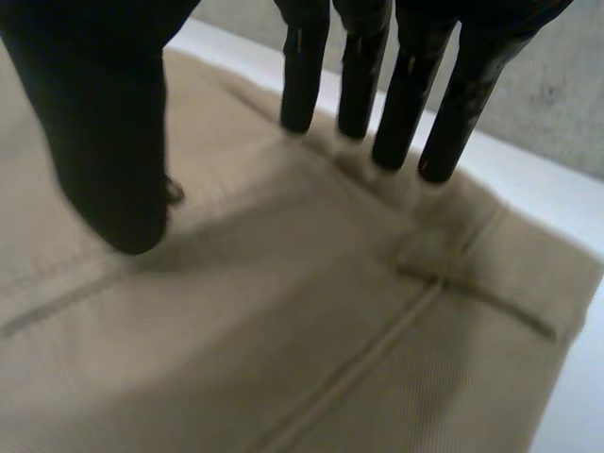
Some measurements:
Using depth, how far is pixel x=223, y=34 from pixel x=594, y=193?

Roughly 64.8 centimetres.

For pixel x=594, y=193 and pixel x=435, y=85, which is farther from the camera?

Pixel x=435, y=85 is more distant.

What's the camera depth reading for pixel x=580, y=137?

Its depth is about 45.6 centimetres.

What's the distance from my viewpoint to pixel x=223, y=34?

Approximately 70.7 centimetres.

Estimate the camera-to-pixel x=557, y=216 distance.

Approximately 32.3 centimetres.

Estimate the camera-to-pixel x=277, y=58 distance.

Around 64.2 centimetres.

